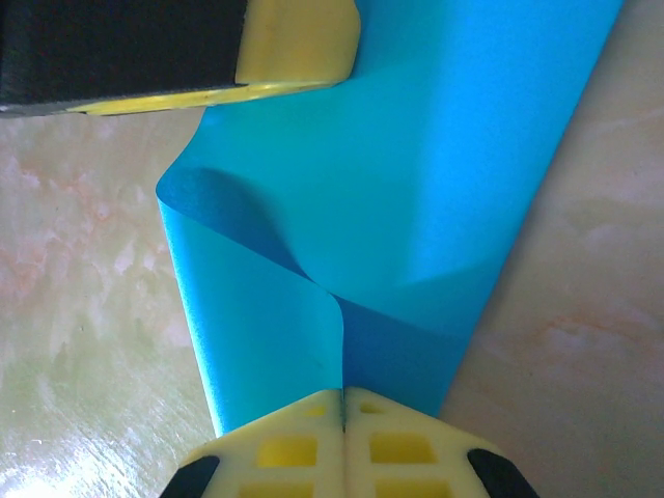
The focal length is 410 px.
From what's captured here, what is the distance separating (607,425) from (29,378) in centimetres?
21.8

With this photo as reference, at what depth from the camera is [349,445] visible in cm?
6.6

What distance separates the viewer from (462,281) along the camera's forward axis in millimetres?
84

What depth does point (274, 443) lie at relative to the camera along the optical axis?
0.07 meters

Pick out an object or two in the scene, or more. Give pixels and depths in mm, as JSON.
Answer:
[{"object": "sheet", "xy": [446, 176], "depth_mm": 86}]

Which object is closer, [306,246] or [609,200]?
[609,200]

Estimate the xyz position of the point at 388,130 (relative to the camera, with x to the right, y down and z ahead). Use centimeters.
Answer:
(1.2, -2.8, 9.3)

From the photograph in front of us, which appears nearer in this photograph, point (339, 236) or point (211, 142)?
point (339, 236)

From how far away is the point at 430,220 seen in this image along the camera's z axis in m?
0.09

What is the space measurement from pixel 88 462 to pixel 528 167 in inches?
7.17

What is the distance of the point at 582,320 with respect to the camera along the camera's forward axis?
0.07 metres

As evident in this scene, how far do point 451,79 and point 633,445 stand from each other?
77mm

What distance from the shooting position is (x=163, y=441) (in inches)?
5.23

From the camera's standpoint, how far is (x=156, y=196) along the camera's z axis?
139 mm

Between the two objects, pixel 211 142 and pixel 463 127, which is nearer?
pixel 463 127

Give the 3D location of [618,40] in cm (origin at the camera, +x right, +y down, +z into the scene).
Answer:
(5.2, -3.8, 7.3)

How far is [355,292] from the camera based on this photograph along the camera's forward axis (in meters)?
0.10

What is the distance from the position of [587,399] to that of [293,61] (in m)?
0.08
